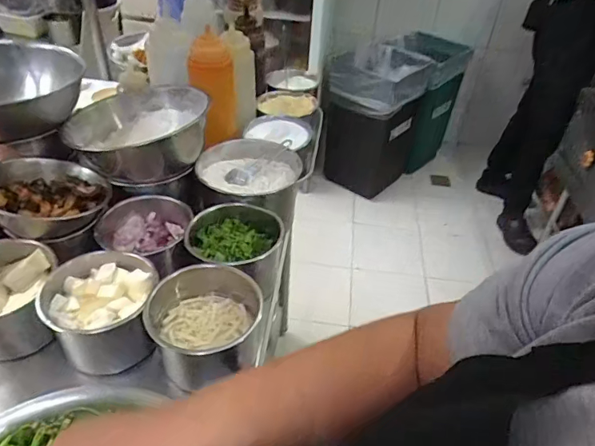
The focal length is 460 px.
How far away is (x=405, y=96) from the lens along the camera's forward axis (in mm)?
2006

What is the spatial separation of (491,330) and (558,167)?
2.060m

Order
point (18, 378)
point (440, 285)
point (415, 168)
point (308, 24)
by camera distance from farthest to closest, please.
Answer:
point (415, 168), point (440, 285), point (308, 24), point (18, 378)

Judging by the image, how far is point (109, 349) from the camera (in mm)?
512

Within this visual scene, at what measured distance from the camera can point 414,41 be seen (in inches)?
75.31

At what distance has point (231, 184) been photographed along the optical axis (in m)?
0.670

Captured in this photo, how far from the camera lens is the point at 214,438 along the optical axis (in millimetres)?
276

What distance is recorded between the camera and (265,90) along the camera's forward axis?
0.881m

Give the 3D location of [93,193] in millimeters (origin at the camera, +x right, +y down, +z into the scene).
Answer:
(-270, -40, 603)

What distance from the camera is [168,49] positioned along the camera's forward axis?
70.6 cm

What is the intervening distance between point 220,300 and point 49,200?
26.5cm

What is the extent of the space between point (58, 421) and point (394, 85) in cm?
181.0

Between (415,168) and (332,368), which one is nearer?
(332,368)

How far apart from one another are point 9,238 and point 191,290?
0.226 metres

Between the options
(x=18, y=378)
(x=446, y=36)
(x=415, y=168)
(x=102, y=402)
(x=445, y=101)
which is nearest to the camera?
(x=102, y=402)

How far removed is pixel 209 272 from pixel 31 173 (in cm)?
29.3

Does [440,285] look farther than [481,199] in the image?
No

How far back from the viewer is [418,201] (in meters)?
2.378

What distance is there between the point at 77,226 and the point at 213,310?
0.657 feet

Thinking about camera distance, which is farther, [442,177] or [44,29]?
[442,177]

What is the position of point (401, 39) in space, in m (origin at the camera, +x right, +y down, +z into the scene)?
(0.415, -0.736, 1.828)

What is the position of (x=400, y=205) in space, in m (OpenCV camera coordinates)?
(0.492, -0.082, 2.180)

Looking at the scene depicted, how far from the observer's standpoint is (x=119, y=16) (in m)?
1.726
